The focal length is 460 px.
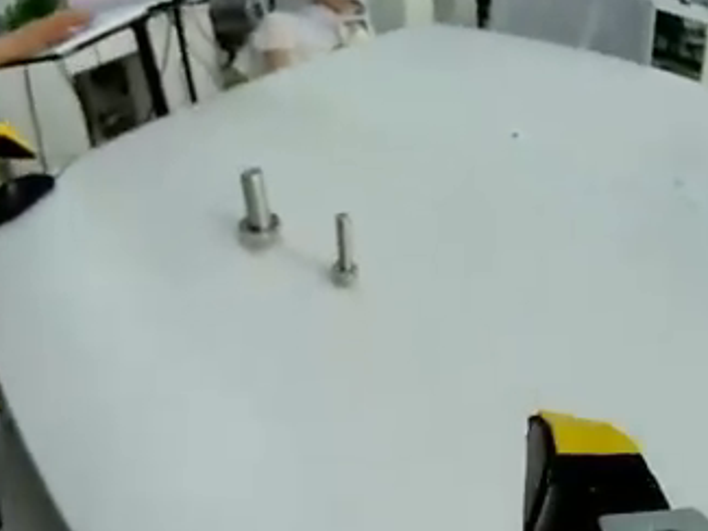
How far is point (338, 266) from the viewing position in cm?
34.6

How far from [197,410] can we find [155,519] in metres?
0.075

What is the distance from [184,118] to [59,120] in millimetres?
1154

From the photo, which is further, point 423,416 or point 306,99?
point 306,99

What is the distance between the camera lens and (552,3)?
3.102 ft

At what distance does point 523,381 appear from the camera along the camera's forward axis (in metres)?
0.273

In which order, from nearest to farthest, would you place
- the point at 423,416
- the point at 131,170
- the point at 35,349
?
the point at 423,416
the point at 35,349
the point at 131,170

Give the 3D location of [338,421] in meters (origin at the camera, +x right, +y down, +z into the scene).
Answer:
(-0.006, 0.090, 0.257)

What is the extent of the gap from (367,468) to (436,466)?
0.038 m

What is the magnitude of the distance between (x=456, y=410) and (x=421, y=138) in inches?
14.57

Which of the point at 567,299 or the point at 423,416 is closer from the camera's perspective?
the point at 423,416

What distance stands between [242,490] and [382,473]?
74 millimetres

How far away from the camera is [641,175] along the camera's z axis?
462 millimetres

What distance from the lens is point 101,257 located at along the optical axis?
381 mm

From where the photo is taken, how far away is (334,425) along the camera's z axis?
0.256 m

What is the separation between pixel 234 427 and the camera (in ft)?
0.829

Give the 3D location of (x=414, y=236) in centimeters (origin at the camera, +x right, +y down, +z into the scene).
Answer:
(5.2, -2.4, 39.2)

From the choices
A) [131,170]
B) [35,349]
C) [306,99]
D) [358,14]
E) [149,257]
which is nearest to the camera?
[35,349]

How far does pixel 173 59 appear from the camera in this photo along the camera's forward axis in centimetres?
189.4

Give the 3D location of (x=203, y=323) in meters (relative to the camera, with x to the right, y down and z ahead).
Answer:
(-0.106, 0.043, 0.319)

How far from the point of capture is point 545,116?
0.594 metres

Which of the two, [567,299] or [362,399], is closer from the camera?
[362,399]

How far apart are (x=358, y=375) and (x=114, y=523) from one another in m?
0.168
